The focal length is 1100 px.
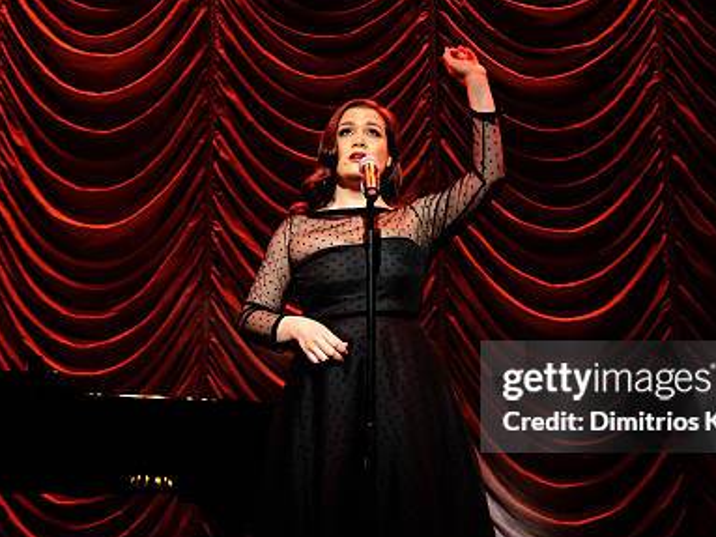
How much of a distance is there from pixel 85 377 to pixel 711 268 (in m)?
2.46

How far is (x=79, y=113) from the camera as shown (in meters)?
4.48

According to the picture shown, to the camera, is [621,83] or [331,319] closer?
[331,319]

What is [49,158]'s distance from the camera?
4.46m

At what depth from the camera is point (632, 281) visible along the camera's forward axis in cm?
424

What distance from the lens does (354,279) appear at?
8.12 ft

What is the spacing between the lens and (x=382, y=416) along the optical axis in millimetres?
2334

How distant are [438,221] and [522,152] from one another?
182cm

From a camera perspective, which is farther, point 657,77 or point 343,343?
point 657,77

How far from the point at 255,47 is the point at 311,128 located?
41 centimetres

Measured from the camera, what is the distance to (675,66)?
14.5 ft

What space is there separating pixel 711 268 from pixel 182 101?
220 centimetres

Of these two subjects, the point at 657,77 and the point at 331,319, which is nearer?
the point at 331,319

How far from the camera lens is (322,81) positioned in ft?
14.3

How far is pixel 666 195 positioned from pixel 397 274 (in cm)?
217

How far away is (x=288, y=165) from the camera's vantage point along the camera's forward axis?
434 cm

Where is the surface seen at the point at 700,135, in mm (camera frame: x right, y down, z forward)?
(1367, -530, 4370)

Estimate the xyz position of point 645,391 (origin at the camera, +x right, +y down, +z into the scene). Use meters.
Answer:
(1.10, 0.47, 4.16)

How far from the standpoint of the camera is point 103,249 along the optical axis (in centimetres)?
434

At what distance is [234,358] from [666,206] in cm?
178

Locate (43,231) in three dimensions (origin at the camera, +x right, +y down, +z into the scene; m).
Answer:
(-1.25, -0.15, 4.39)
